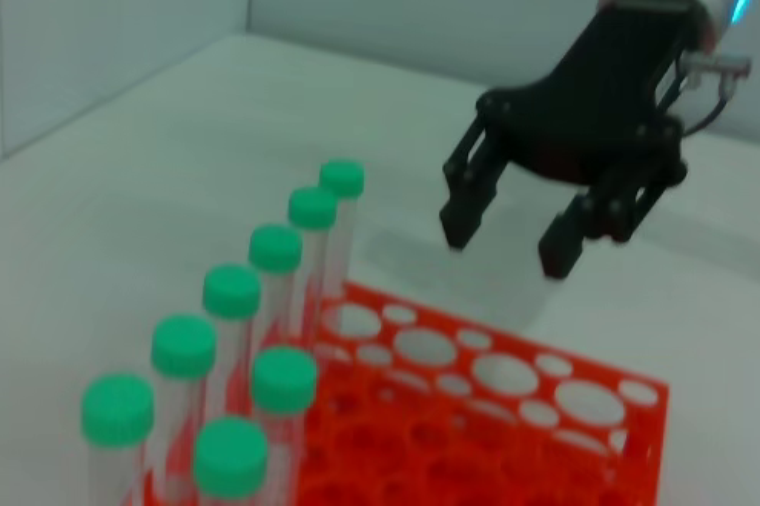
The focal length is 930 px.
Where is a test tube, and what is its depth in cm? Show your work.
Location: (117, 402)
Edge pixels: (85, 439), (146, 439)
Span in pixels = 146 − 85 = 61 px
Real span ≈ 1.7 cm
Distance from the camera = focal length × real span ÷ span in pixels = 930 × 1.7 ÷ 61 = 25.9 cm
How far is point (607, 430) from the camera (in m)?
0.38
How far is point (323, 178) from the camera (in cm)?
42.1
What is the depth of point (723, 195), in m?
0.72
